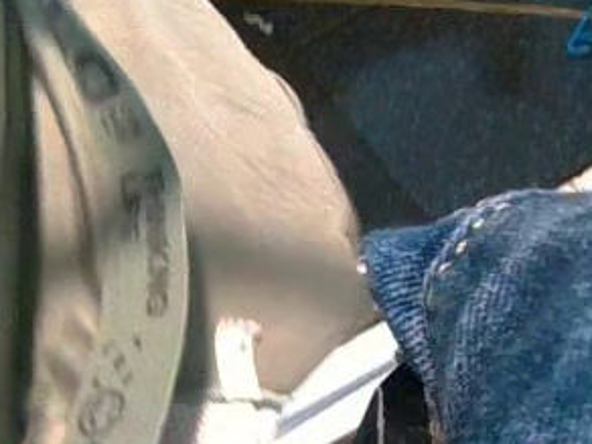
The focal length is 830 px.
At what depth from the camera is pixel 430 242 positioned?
0.111 meters

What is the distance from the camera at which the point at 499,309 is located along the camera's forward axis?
0.082m

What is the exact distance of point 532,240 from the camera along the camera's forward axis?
0.087m

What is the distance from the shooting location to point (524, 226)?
92 millimetres

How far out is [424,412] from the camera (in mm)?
84

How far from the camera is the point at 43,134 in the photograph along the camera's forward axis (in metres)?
0.228

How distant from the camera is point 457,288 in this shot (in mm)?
94

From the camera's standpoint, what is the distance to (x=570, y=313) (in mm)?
70
